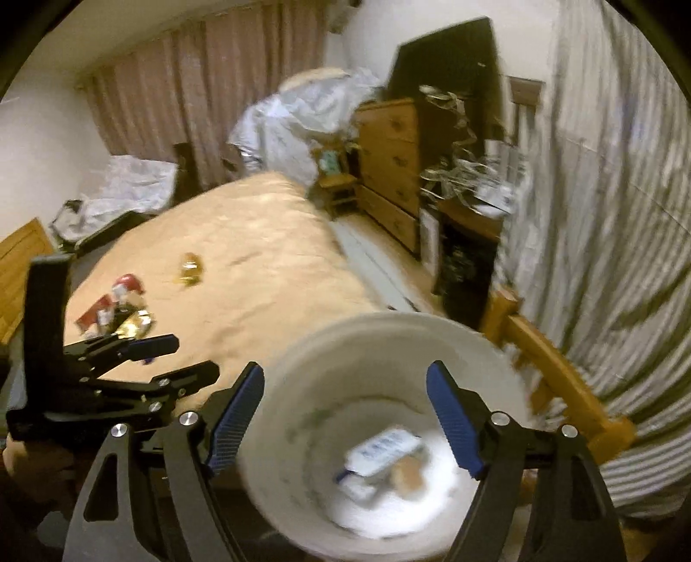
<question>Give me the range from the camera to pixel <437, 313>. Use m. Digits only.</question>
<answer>1.049</answer>
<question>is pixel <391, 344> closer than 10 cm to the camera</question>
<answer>no</answer>
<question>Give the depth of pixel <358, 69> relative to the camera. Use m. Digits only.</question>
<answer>1.671</answer>
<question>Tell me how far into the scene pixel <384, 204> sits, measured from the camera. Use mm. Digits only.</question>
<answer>1519</answer>
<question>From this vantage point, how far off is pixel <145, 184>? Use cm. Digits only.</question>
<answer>170.2</answer>
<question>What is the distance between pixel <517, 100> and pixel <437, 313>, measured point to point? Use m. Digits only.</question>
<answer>0.966</answer>
